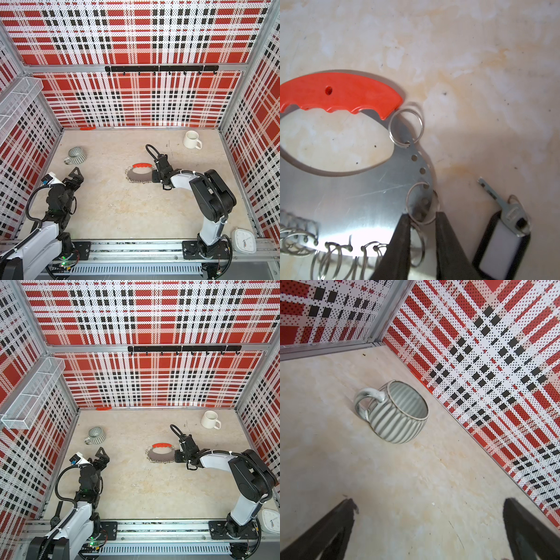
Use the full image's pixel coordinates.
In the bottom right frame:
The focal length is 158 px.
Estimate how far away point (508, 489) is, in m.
0.51
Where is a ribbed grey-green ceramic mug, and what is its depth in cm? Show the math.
Pixel: (400, 415)
Edge pixels: (373, 388), (417, 434)
Apparent size = sqrt((417 - 373)**2 + (434 - 388)**2) = 64 px
Actual size ~ 9.9 cm
Depth = focal length * actual size / apparent size = 158 * 9.9 / 64 = 24.4 cm
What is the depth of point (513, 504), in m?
0.09
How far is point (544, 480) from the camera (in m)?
0.64
